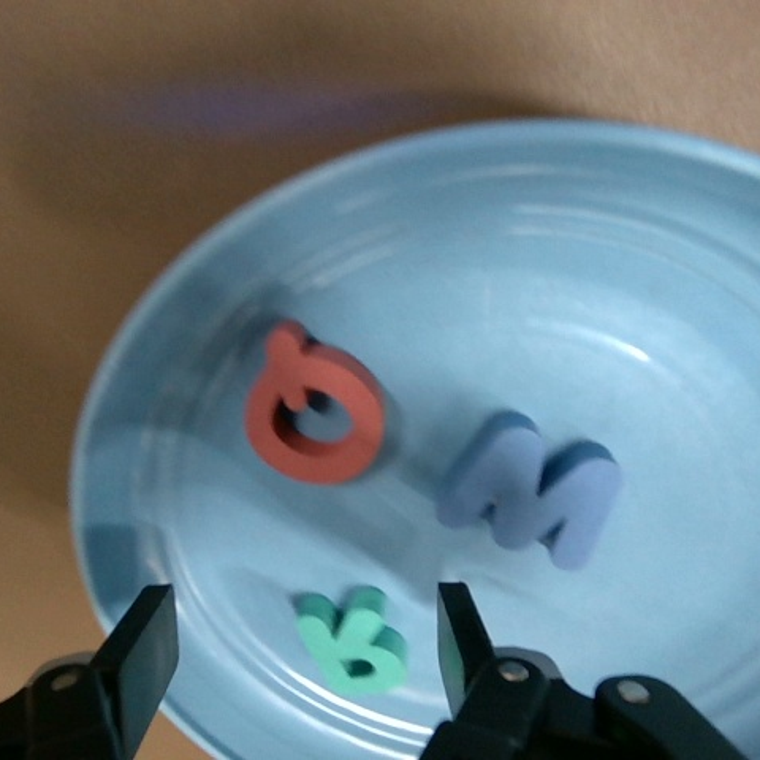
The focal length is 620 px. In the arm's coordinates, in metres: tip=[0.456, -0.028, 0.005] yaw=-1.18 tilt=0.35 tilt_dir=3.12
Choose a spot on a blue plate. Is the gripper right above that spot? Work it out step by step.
Blue plate: pixel (724, 285)
Where the gripper would land: (309, 595)
Gap right in the image ≈ 0.085 m
Gap up in the image ≈ 0.090 m
Image right, in the arm's axes = (cos(yaw), sin(yaw)) = (cos(-1.18), sin(-1.18)) = (0.381, -0.925)
Image up, in the arm's axes = (-sin(yaw), cos(yaw)) = (0.925, 0.381)
Move = gap right × image right + gap up × image up = 0.085 × (0.381, -0.925) + 0.090 × (0.925, 0.381) = (0.116, -0.044) m
Goal = tip + move = (0.456, -0.028) + (0.116, -0.044) = (0.572, -0.072) m
Length of the move = √(0.116² + (-0.044)²) = 0.124 m
Lined up (within 0.02 m)? 0.124 ≥ 0.02, so no
